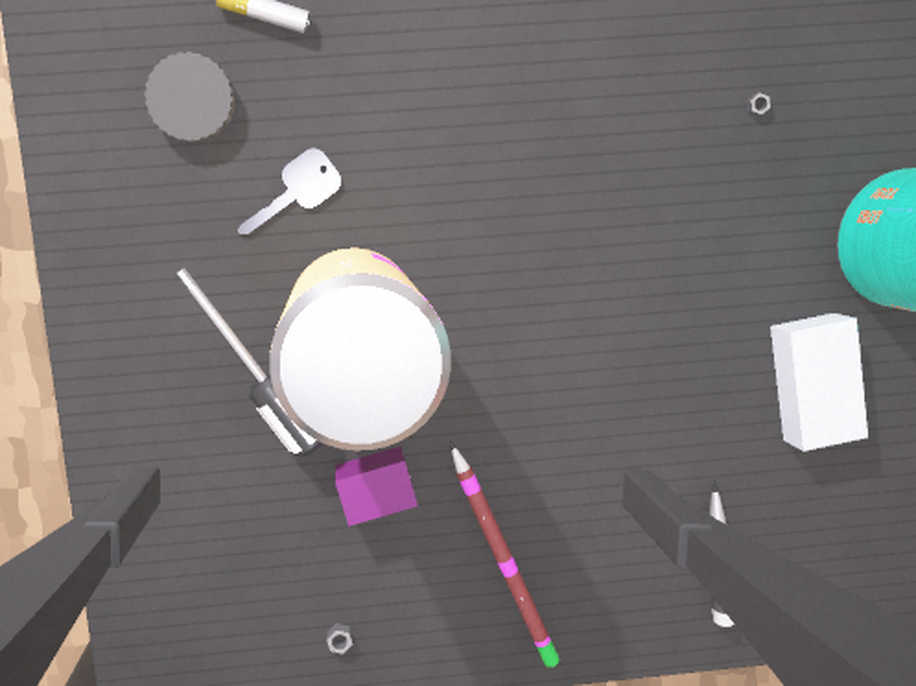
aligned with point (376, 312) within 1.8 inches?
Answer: Yes
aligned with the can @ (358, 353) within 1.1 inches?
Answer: Yes
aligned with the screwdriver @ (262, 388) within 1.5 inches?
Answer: No
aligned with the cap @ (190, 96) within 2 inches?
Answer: No
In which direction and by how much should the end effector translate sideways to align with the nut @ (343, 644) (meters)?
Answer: 0.016 meters left
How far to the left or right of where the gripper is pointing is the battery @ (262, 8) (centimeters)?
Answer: 5.2 centimeters left
